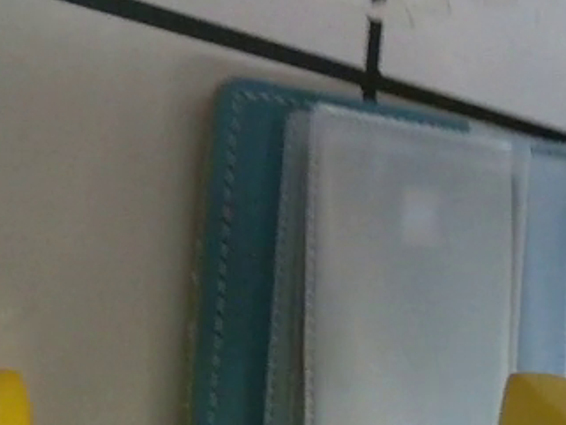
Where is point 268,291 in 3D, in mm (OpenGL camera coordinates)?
(-3, -13, -122)

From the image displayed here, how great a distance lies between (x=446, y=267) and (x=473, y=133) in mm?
30

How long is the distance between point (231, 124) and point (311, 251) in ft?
0.09

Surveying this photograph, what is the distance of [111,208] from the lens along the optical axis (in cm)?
11.0

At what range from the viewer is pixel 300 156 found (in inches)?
4.96

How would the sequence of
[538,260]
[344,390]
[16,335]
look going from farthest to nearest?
[538,260] > [344,390] > [16,335]

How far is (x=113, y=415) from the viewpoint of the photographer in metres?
0.11

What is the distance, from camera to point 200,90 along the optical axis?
0.12m

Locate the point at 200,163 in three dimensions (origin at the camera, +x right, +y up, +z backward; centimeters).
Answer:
(-1.4, 0.9, -11.9)

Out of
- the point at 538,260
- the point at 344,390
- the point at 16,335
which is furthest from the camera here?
the point at 538,260

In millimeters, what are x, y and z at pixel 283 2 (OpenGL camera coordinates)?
(0, 39, -128)

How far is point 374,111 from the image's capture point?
0.14 meters

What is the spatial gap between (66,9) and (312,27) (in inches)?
1.87

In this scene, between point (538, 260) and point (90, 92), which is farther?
point (538, 260)

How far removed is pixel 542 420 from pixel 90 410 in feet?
0.21

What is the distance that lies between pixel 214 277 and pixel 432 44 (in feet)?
0.23

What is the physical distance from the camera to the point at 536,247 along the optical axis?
15.5cm

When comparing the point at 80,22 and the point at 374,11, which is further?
the point at 374,11

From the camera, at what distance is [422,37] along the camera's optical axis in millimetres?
147

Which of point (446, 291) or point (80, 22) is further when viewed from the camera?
point (446, 291)

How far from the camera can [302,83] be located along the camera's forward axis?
5.13 inches

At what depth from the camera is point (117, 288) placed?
111 millimetres
